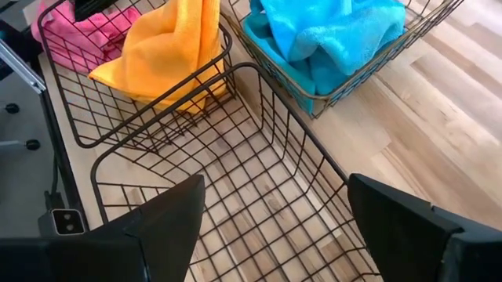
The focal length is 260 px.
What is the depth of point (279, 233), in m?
0.335
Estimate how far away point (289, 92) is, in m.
0.370
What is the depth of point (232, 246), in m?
0.344
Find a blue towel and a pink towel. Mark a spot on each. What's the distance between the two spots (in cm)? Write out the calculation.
Blue towel: pixel (321, 36), depth: about 27.9 cm
Pink towel: pixel (84, 42), depth: about 48.0 cm
Offset in the image plane: about 40.4 cm
Depth offset = 48.0 - 27.9 = 20.1 cm
Straight-line distance = sqrt(offset in the image plane^2 + depth offset^2) = sqrt(40.4^2 + 20.1^2) = 45.1 cm
